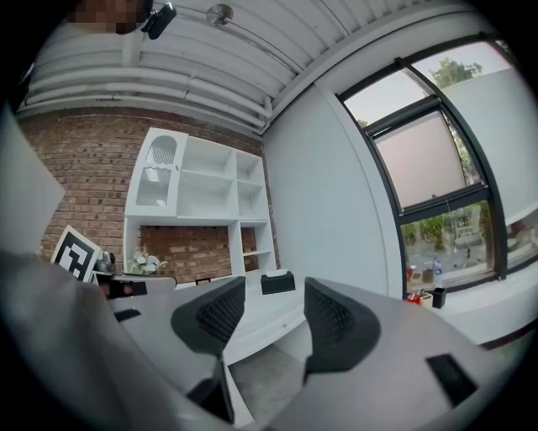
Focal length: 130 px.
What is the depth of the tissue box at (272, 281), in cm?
74.3
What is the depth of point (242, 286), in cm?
10.1
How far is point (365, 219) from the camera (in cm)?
76.2
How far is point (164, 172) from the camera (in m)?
0.642
